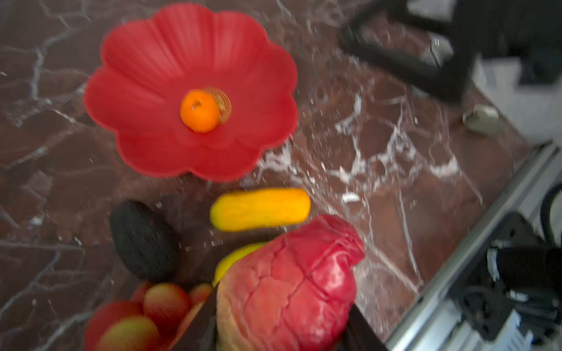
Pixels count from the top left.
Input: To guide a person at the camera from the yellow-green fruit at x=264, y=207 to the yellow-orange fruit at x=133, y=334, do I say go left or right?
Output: Left.
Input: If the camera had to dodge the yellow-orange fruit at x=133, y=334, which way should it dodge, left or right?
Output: Right.
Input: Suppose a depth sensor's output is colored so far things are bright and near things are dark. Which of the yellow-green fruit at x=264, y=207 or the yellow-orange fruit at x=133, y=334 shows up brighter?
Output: The yellow-green fruit.
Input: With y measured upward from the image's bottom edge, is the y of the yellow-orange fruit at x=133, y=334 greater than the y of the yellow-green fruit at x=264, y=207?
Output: No.
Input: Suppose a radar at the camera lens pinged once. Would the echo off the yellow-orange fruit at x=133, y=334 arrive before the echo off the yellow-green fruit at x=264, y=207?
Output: Yes.
